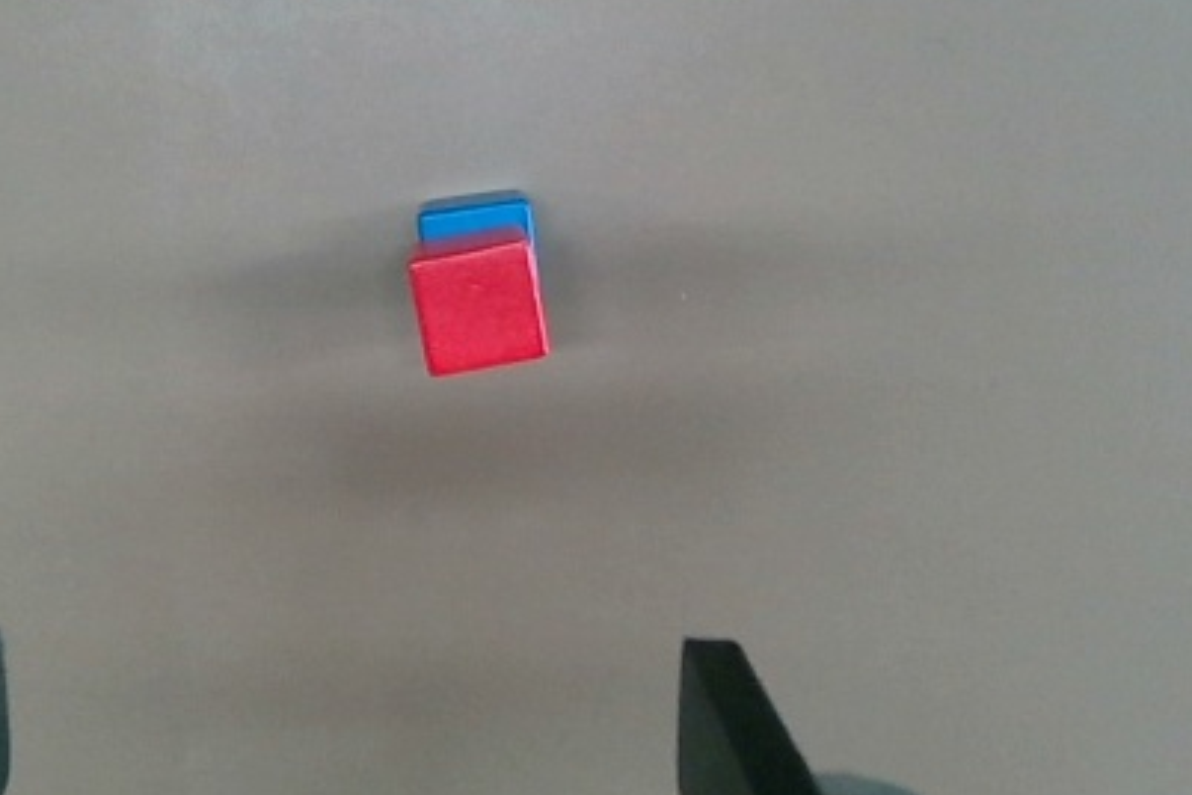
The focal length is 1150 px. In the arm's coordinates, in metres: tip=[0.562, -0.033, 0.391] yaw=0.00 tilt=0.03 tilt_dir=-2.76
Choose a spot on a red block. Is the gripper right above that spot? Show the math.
Red block: pixel (475, 283)
Going straight down, the gripper lands at: (413, 301)
Error right in the picture ≈ 0.025 m
Error up in the picture ≈ 0.007 m
Picture right, in the arm's axes = (cos(yaw), sin(yaw)) = (cos(0.00), sin(0.00)) = (1.000, 0.000)
Picture up, in the arm's axes = (-sin(yaw), cos(yaw)) = (0.000, 1.000)
Move = error right · picture right + error up · picture up = 0.025 · (1.000, 0.000) + 0.007 · (0.000, 1.000) = (0.025, 0.007) m
Goal = tip + move = (0.562, -0.033) + (0.025, 0.007) = (0.587, -0.026) m
Distance to move = √(0.025² + 0.007²) = 0.026 m
Lined up (within 0.02 m)? 0.026 ≥ 0.02, so no
